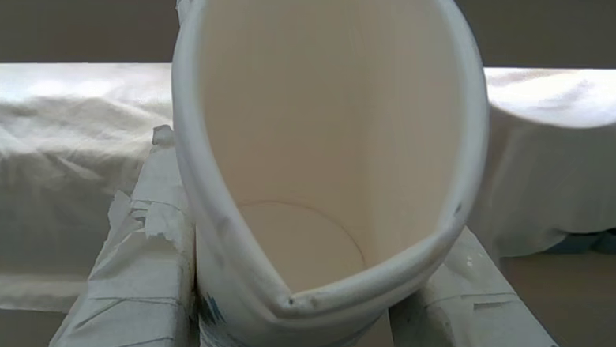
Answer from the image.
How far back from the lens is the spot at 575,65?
Maybe 564 mm.

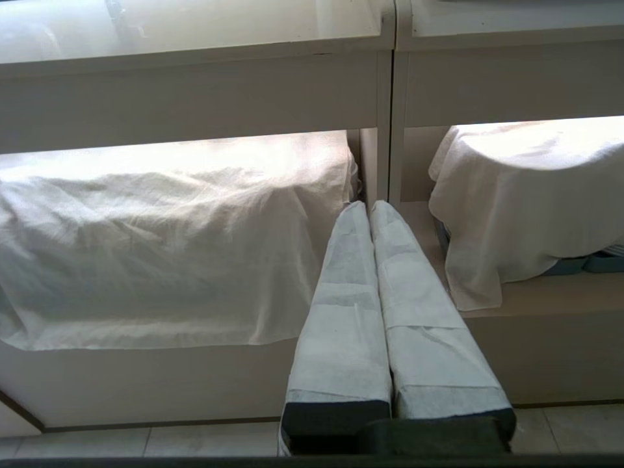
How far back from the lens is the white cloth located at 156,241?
Maybe 773 mm.

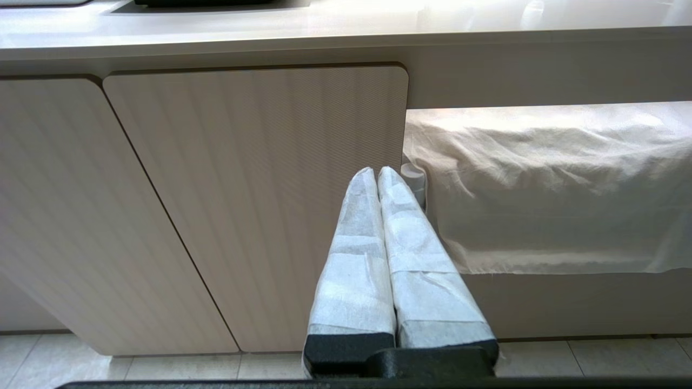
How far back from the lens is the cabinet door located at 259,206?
Maybe 628 mm.

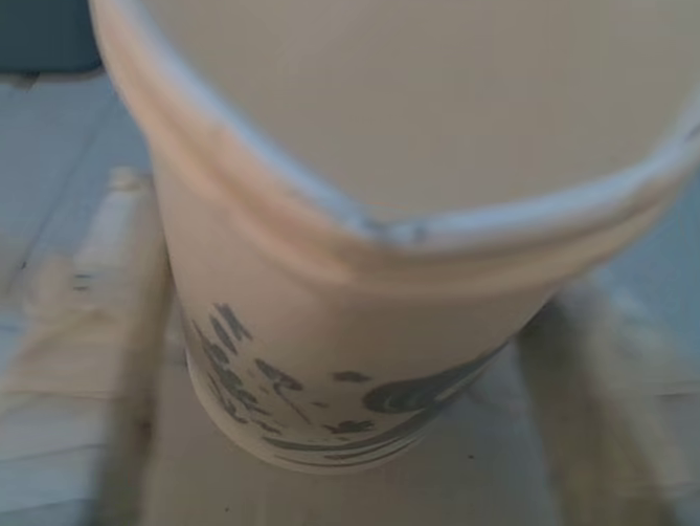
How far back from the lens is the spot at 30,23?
Maybe 182 mm.

